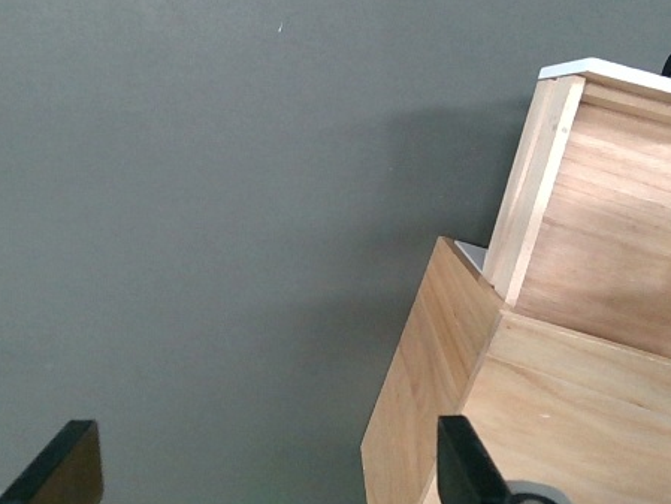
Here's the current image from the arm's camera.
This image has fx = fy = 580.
Q: is the point at 640,74 further away than 11 inches from cam
Yes or no?
A: Yes
Q: How far into the scene is the point at 464,72, counting from the camera?
A: 21.5 inches or so.
Q: Depth to the point at 206,479, please.
A: Somewhere near 26.3 inches.
Q: Is the point at 5,99 further away from the camera than the point at 449,488? Yes or no?
A: Yes
Q: The point at 81,489 is how far from the camera?
A: 5.4 inches.
Q: How far does the camera sit from the point at 464,120?
A: Estimated at 22.0 inches.
